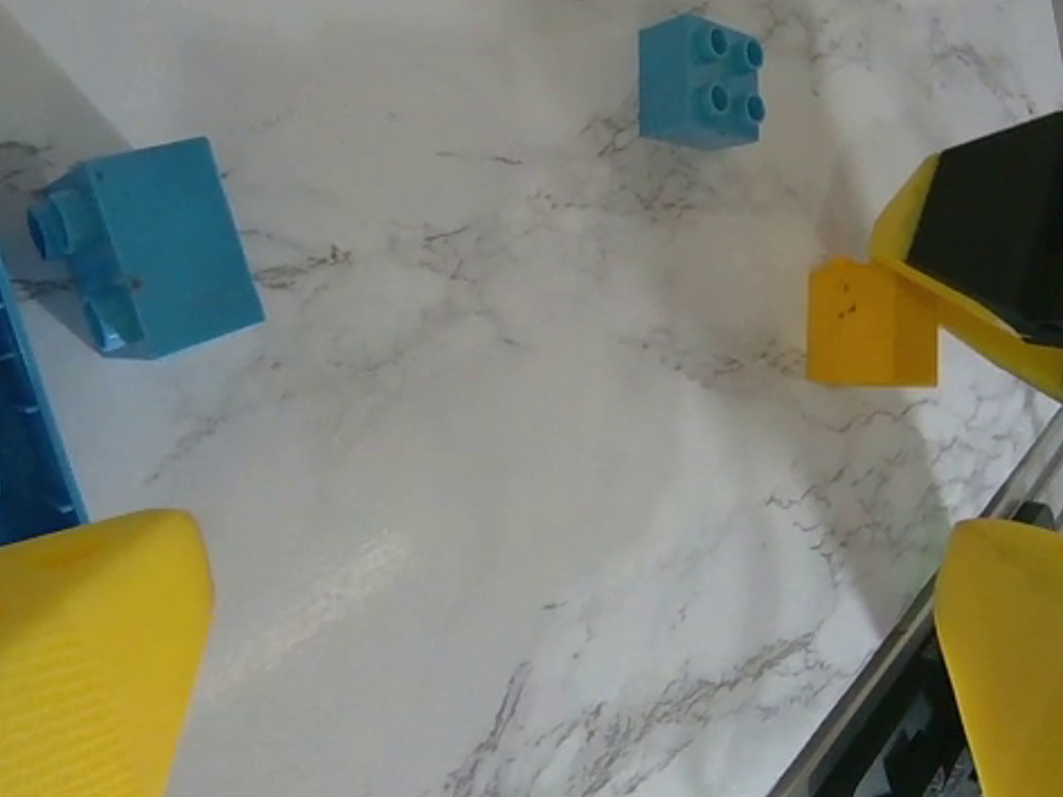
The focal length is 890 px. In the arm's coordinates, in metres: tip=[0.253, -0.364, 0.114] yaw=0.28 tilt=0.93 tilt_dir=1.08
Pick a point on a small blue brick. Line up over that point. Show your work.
Small blue brick: at (140, 221)
Where the gripper would land: (216, 475)
Offset right in the picture ≈ -0.026 m
Offset up in the picture ≈ 0.043 m
Picture right, in the arm's axes = (cos(yaw), sin(yaw)) = (cos(0.28), sin(0.28)) = (0.961, 0.276)
Picture up, in the arm's axes = (-sin(yaw), cos(yaw)) = (-0.276, 0.961)
Move = offset right × picture right + offset up × picture up = -0.026 × (0.961, 0.276) + 0.043 × (-0.276, 0.961) = (-0.037, 0.034) m
New position = tip + move = (0.253, -0.364) + (-0.037, 0.034) = (0.216, -0.330) m
Length of the move = √((-0.037)² + 0.034²) = 0.050 m
Lined up already (within 0.02 m)? 0.050 ≥ 0.02, so no
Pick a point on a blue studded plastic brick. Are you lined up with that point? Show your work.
Blue studded plastic brick: at (699, 100)
Where the gripper would land: (216, 475)
Offset right in the picture ≈ 0.118 m
Offset up in the picture ≈ 0.096 m
Picture right, in the arm's axes = (cos(yaw), sin(yaw)) = (cos(0.28), sin(0.28)) = (0.961, 0.276)
Picture up, in the arm's axes = (-sin(yaw), cos(yaw)) = (-0.276, 0.961)
Move = offset right × picture right + offset up × picture up = 0.118 × (0.961, 0.276) + 0.096 × (-0.276, 0.961) = (0.087, 0.125) m
New position = tip + move = (0.253, -0.364) + (0.087, 0.125) = (0.340, -0.239) m
Length of the move = √(0.087² + 0.125²) = 0.152 m
Lined up (within 0.02 m)? 0.152 ≥ 0.02, so no
